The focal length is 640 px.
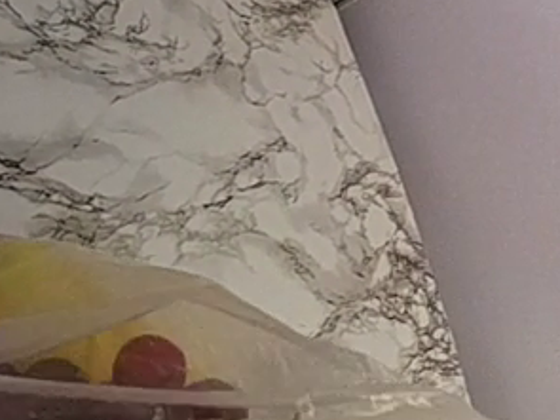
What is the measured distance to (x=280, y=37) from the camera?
1.915 ft

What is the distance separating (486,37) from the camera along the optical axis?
2.047 feet

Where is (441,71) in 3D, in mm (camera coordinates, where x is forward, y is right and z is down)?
(658, 174, -143)

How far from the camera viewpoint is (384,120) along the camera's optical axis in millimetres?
704

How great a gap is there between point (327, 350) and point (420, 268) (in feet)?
0.744

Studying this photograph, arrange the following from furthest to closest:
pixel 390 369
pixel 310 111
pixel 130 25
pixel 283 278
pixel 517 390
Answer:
pixel 517 390, pixel 310 111, pixel 390 369, pixel 283 278, pixel 130 25

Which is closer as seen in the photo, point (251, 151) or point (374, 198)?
point (251, 151)

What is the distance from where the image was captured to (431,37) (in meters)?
0.662

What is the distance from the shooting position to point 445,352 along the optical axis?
2.025ft

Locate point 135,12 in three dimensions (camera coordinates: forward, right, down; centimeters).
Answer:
(44.9, -10.5, -14.6)

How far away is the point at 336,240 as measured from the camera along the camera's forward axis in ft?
1.768

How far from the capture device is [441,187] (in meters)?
0.667

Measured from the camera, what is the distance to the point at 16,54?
356mm

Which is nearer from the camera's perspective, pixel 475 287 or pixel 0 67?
pixel 0 67

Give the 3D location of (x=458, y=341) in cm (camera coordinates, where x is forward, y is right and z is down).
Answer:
(65.6, 19.0, 13.9)

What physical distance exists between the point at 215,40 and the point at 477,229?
0.331 metres

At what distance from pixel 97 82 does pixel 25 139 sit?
75mm

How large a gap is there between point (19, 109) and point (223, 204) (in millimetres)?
160

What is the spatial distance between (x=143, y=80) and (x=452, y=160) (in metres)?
0.360

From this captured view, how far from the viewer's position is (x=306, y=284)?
1.602 ft

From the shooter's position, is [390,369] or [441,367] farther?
[441,367]

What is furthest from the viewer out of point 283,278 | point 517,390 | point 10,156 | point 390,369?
point 517,390

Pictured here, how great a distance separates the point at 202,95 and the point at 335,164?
0.158 meters
